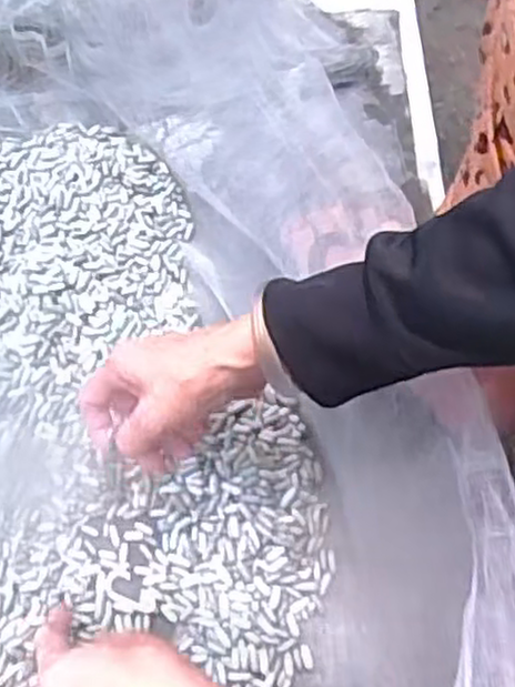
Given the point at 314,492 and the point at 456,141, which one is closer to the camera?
the point at 314,492

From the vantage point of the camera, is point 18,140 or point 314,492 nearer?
point 314,492

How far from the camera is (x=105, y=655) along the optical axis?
1.301ft

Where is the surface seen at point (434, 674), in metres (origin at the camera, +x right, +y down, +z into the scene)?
(0.104, 0.196, 0.526)

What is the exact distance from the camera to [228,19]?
65.2cm

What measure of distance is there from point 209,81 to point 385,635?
1.437 feet

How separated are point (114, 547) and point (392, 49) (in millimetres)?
490

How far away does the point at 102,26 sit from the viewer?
625 mm

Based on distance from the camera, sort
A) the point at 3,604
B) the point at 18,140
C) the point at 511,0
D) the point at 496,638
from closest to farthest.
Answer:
the point at 511,0 < the point at 496,638 < the point at 3,604 < the point at 18,140

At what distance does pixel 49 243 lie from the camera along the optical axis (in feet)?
2.007

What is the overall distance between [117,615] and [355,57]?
0.481m

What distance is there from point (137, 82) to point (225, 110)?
79 millimetres

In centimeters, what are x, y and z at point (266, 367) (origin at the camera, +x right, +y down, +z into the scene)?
(0.4, 1.2, 43.5)

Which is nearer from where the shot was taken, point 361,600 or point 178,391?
point 178,391

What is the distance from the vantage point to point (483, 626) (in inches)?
16.66

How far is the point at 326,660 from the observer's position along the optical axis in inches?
20.99

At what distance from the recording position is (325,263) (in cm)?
58.9

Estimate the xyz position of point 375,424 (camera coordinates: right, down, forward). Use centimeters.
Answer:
(7.8, 5.3, 56.9)

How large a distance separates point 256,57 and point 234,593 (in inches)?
16.37

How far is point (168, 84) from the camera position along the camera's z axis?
26.35 inches

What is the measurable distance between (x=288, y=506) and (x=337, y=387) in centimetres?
15.7

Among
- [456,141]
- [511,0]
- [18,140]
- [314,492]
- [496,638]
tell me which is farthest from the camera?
[456,141]

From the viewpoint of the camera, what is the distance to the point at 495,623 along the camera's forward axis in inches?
16.54
